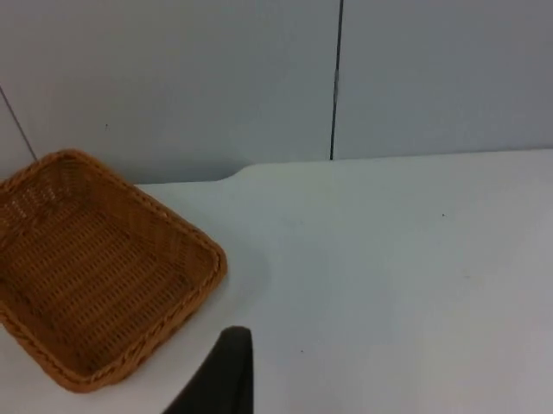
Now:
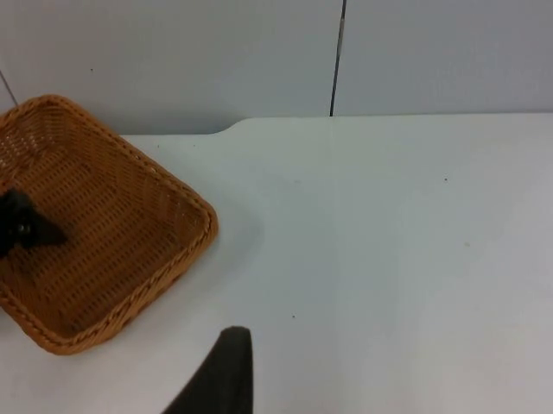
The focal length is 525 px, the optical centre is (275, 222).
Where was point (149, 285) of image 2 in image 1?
[162, 323]
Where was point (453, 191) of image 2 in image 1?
[450, 225]
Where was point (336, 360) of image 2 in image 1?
[344, 393]
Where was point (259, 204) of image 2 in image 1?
[265, 244]
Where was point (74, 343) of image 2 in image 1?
[92, 381]
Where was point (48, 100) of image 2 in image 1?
[66, 154]
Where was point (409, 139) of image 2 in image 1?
[407, 178]
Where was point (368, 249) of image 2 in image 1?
[371, 284]
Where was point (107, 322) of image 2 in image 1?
[123, 360]
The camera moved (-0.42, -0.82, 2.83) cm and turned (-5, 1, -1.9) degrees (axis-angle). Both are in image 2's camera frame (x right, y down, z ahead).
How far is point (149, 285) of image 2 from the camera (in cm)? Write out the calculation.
In image 1: (162, 323)
Lens distortion: small
With the camera's turn undone = (162, 323) rotated by (5, -1, 1.9) degrees = (151, 273)
Disparity in y = 273 - 285 = -12 px
Pixels from centre = 273 - 222 = 51 px
Depth = (focal length * move down - pixels from centre * move ahead) / disparity = (525 * (-0.82) - 51 * 2.83) / (-12) = (-430.5 - 144.33) / (-12) = -574.83 / (-12) = 47.9 cm
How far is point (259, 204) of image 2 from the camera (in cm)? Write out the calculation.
In image 1: (265, 244)
Lens distortion: small
With the camera's turn undone = (265, 244) rotated by (5, -1, 1.9) degrees = (256, 198)
Disparity in y = 198 - 204 = -6 px, too small to triangulate
Depth: about 60.5 cm
